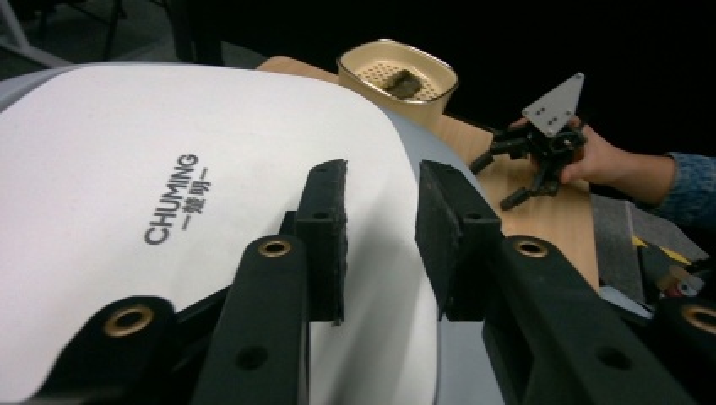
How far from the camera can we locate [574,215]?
535mm

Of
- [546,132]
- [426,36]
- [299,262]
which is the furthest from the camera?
[426,36]

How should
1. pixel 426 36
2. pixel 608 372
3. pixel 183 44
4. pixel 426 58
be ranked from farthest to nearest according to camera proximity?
1. pixel 183 44
2. pixel 426 36
3. pixel 426 58
4. pixel 608 372

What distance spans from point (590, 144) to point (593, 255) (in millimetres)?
149

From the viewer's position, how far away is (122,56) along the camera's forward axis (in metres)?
1.789

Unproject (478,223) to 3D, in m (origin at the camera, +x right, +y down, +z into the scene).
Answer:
(0.027, 0.005, 0.080)

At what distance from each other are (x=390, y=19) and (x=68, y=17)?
6.500 ft

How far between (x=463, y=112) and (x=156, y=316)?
101.5 centimetres

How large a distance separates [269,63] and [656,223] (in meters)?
1.833

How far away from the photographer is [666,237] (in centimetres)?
159.3

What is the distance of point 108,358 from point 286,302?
0.084ft

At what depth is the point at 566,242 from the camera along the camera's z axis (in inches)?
19.46

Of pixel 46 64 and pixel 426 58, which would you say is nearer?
pixel 426 58

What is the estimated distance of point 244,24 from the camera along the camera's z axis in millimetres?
1280

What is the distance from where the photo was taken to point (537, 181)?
488 mm

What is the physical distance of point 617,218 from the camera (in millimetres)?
1604

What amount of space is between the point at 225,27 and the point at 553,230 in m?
1.332

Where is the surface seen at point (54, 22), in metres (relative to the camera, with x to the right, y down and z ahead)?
(-1.565, -0.931, 1.886)

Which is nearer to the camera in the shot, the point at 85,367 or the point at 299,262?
the point at 85,367

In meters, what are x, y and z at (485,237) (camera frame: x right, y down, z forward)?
(0.029, 0.008, 0.081)

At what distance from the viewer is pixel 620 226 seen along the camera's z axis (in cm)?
157.4

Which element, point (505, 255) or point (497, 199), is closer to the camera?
point (505, 255)

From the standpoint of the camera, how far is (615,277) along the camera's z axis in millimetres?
1370
